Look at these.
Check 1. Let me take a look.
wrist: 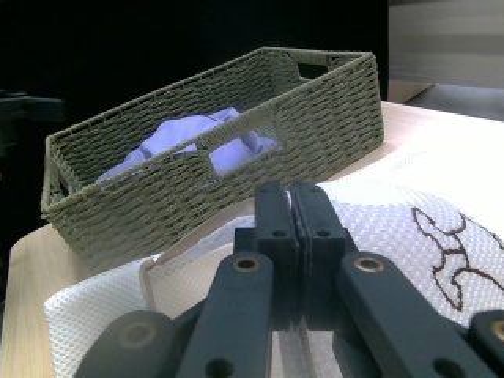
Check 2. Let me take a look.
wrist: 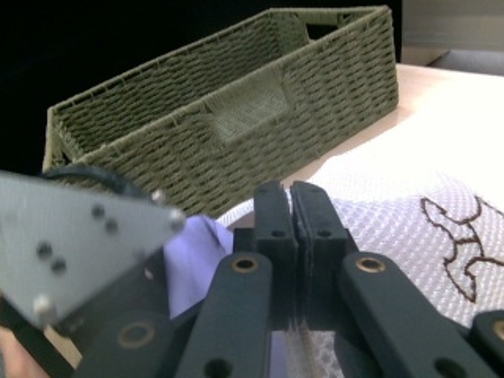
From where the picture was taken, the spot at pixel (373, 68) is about 38.0 centimeters away.
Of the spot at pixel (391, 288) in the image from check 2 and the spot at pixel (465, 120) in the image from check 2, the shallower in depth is the spot at pixel (391, 288) in the image from check 2.
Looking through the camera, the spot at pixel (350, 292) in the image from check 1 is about 6.5 centimeters away.
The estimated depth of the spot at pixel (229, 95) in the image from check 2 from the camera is 32.0 centimeters.
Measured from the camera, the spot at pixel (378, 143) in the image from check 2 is 36.4 centimeters away.
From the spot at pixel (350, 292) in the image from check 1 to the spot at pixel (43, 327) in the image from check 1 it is 38.4 centimeters.
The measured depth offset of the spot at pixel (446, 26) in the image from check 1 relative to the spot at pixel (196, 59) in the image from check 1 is 35.1 centimeters.
